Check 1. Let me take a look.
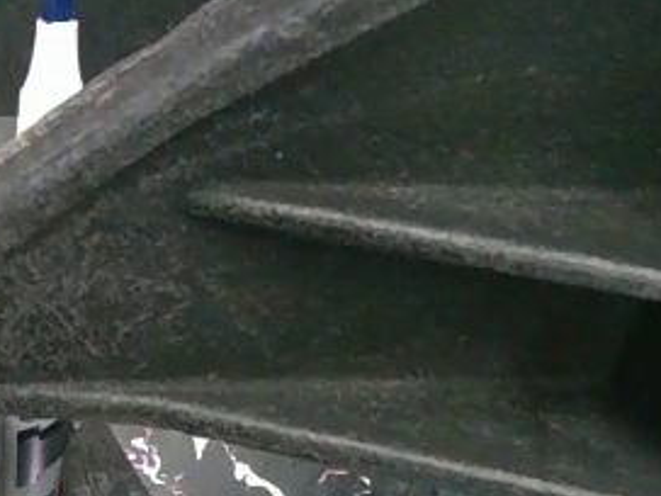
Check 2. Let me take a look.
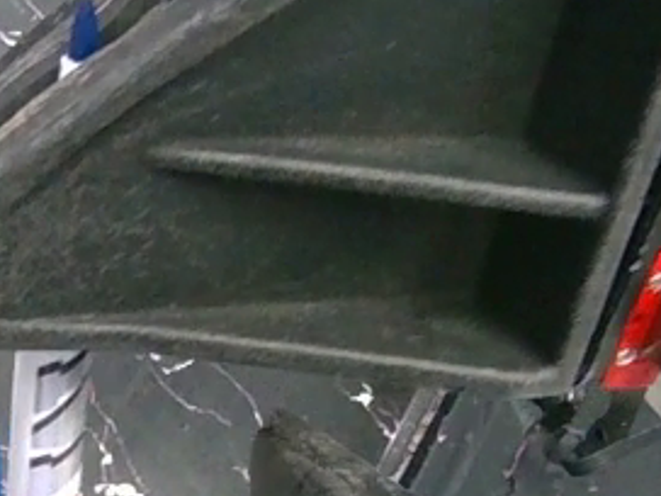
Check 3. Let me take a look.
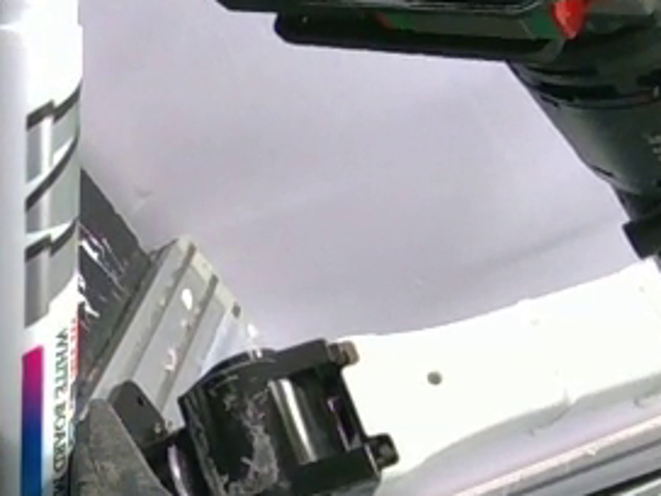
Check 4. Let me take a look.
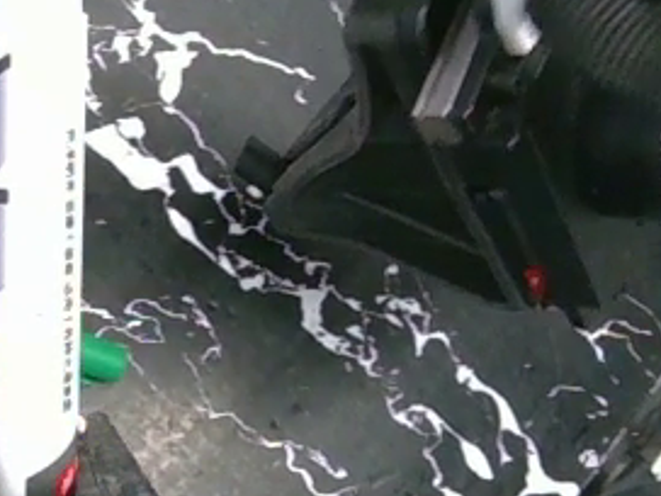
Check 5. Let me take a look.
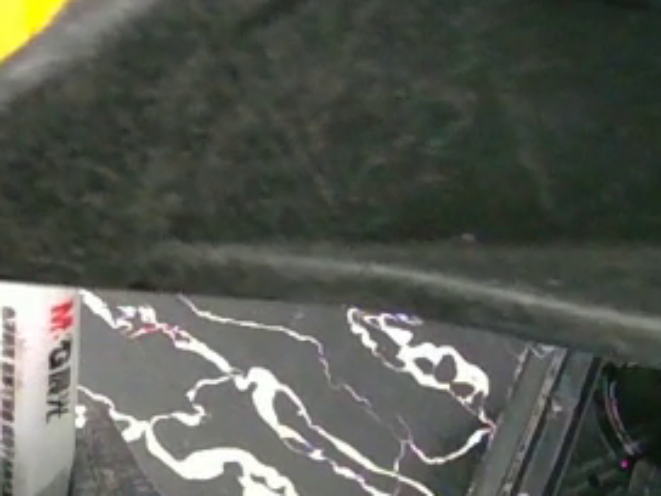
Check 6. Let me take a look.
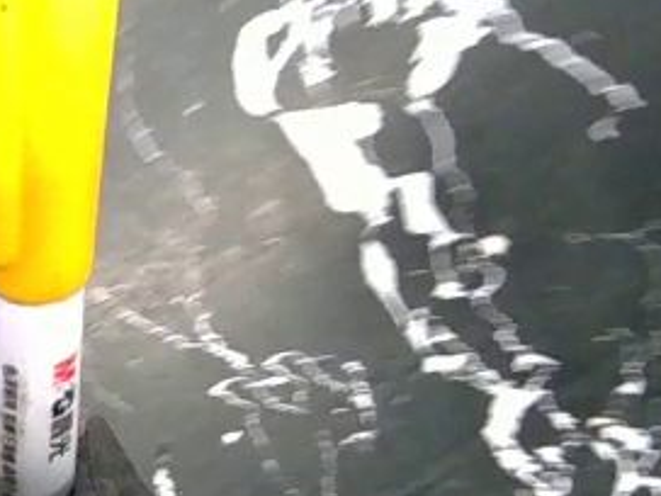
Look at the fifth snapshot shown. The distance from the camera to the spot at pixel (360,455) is 18.3 in.
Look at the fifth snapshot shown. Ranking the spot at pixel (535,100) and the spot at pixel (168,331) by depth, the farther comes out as the spot at pixel (168,331).
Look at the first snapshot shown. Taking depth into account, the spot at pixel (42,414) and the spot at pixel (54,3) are 2.2 in apart.
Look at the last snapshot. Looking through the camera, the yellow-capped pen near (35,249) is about 3.5 in away.
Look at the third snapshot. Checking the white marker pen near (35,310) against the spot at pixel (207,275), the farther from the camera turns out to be the spot at pixel (207,275).
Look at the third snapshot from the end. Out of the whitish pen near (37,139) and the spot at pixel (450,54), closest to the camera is the whitish pen near (37,139).
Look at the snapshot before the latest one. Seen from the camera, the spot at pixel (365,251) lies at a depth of 2.7 in.
